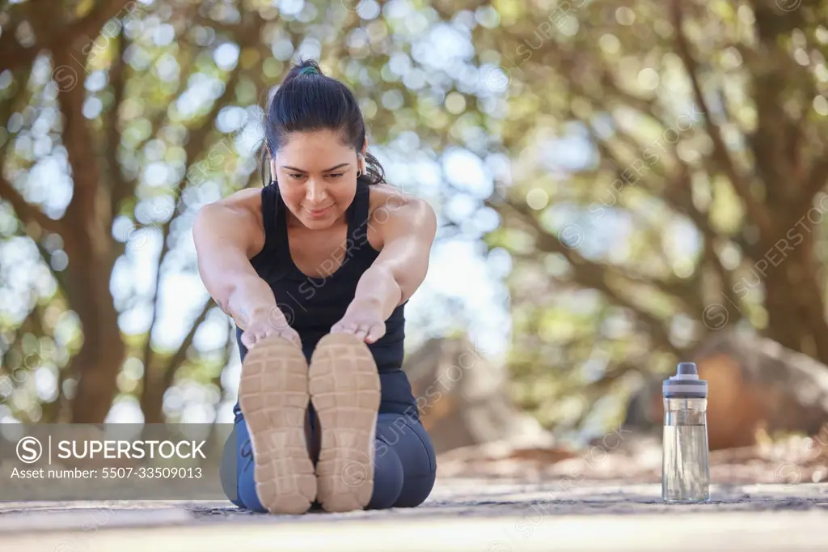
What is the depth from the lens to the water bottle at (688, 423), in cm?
440.6
